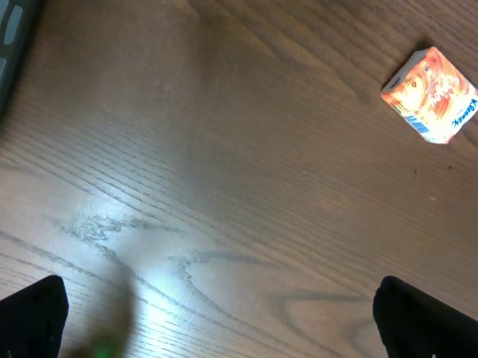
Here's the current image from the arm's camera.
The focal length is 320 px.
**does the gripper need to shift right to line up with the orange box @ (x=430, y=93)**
Yep

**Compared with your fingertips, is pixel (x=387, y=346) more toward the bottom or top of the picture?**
Bottom

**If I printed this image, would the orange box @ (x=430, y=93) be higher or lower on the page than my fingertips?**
Higher

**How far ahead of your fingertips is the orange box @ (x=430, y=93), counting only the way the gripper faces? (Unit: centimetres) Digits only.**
21.3

